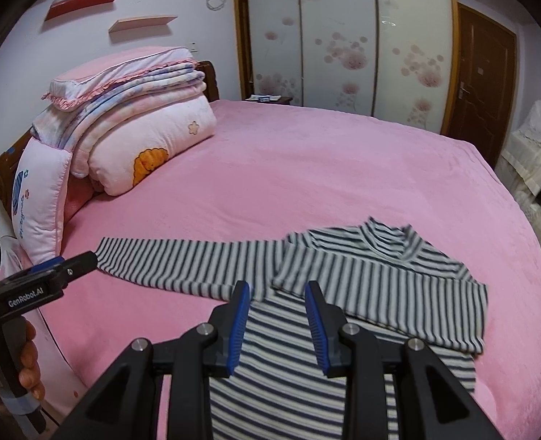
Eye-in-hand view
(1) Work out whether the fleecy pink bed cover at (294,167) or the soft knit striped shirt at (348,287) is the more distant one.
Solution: the fleecy pink bed cover
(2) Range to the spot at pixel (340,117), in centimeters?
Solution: ~121.9cm
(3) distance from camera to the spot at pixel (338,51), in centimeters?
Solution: ~152.0cm
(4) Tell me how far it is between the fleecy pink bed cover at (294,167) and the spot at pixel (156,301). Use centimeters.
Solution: ~56.0cm
